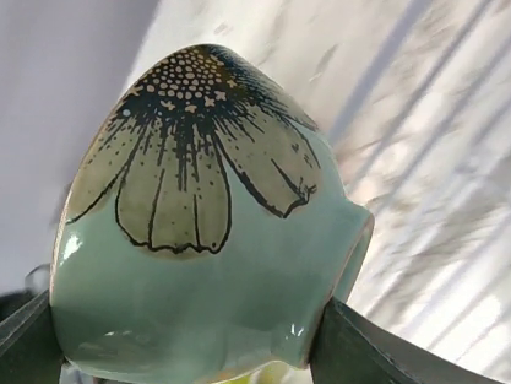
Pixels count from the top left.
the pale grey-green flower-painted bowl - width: 7.3 centimeters
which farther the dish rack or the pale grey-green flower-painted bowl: The dish rack
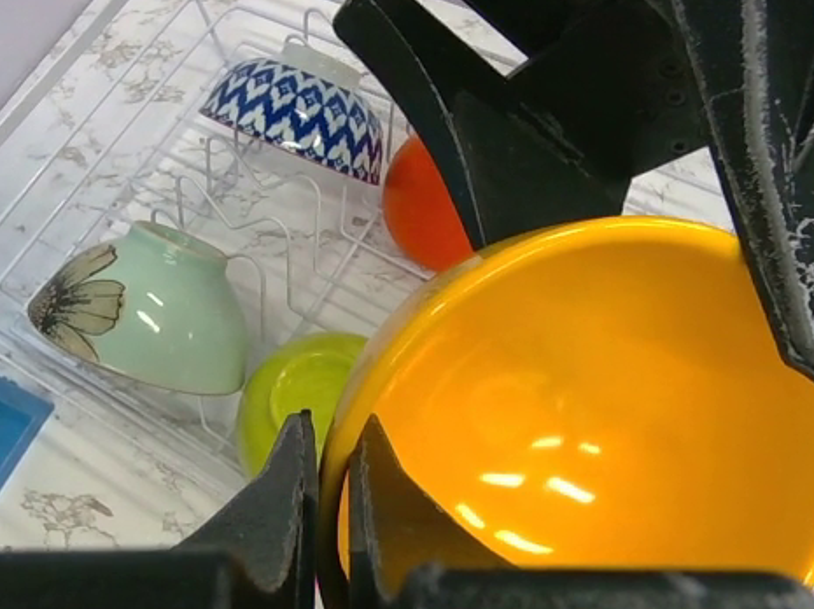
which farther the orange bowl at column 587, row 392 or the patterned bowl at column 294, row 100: The patterned bowl
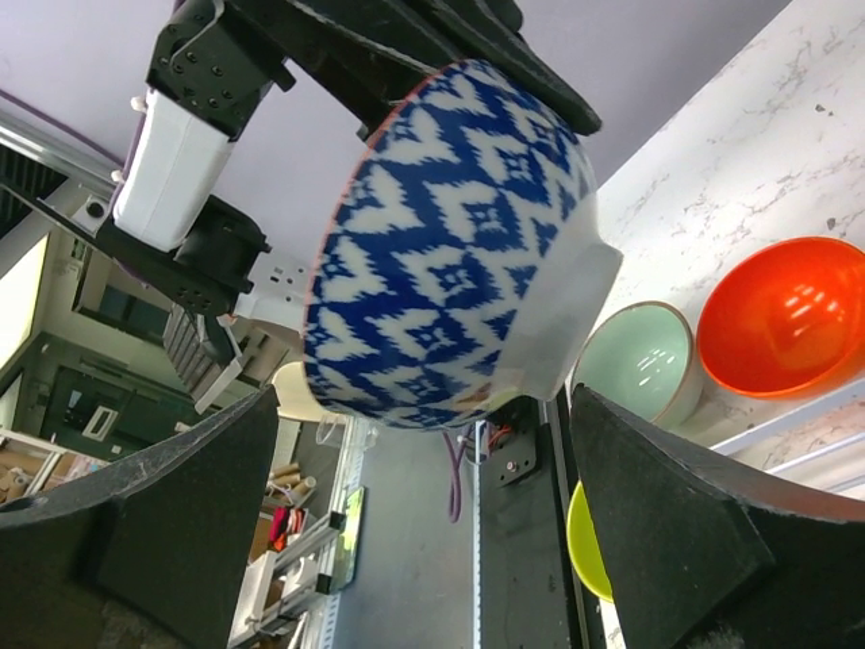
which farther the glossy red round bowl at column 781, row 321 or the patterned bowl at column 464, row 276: The glossy red round bowl
